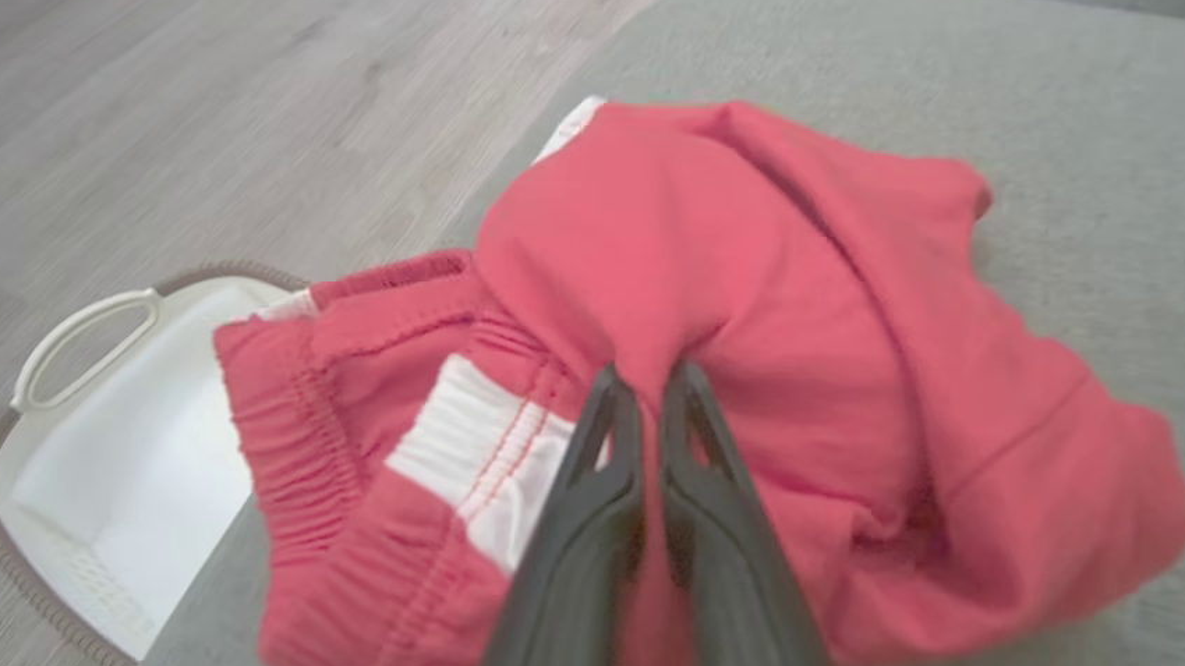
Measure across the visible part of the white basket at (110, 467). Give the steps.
True size ~ 24.1 cm
Opposite edges: (29, 592), (238, 274)
Size in pixels = sqrt((238 - 29)**2 + (592 - 274)**2) = 381 px
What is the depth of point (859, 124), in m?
0.232
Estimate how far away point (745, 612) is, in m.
0.064
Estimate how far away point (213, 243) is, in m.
0.750
